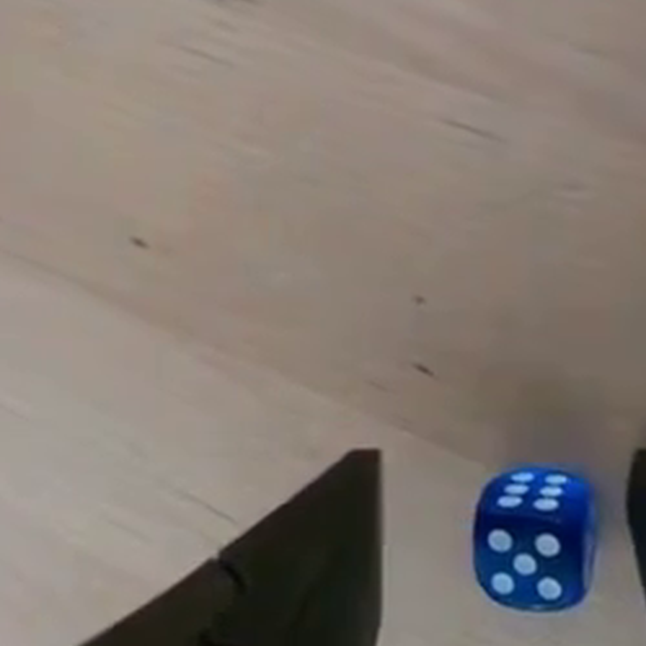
Tell me how wide the small blue die seen at (533, 518) is. (in mm) Answer: approx. 14mm
Please report the distance between the lens and the small blue die seen at (533, 518). (in mm) Answer: approx. 97mm
